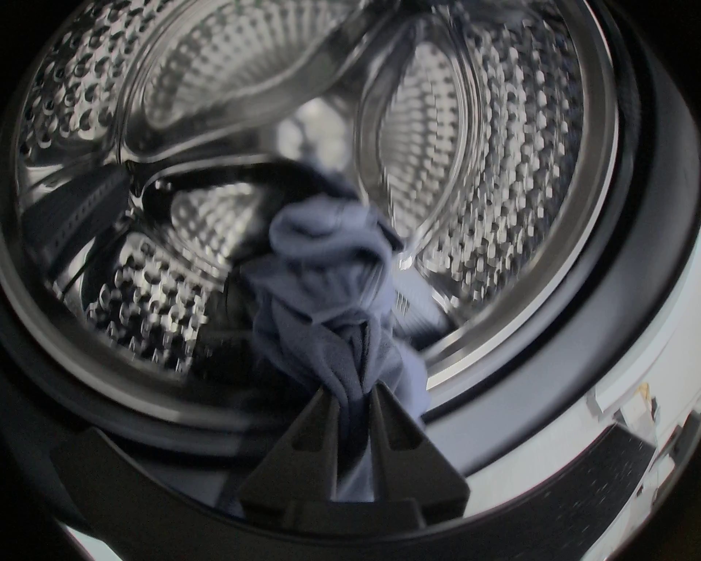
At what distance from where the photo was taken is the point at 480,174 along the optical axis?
0.242 metres

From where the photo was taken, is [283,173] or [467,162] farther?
[467,162]

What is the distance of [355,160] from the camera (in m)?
0.205

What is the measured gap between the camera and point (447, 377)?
13.2cm

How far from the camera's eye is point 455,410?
116mm

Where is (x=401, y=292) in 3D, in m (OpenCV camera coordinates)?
(0.078, 0.019, 0.277)

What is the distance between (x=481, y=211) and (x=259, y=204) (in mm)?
323

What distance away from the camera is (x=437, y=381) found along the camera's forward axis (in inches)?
5.25

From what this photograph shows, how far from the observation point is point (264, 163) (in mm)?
183

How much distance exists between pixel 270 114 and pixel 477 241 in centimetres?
32.0

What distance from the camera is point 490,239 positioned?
0.778 feet

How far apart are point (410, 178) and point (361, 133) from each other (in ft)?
0.406

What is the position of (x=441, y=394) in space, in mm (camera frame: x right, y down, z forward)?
(73, 91, 126)

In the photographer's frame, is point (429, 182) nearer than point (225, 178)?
No

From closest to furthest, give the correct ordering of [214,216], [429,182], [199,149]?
[199,149]
[214,216]
[429,182]

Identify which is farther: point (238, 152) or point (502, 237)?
point (502, 237)

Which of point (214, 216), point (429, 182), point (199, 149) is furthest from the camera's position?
point (429, 182)

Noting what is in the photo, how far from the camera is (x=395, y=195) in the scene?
276 millimetres

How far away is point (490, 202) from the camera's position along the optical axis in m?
0.235

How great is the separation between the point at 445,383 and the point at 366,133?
264 millimetres

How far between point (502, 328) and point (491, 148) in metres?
0.269

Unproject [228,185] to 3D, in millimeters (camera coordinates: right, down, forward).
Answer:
(-146, -113, 190)

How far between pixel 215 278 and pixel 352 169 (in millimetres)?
245
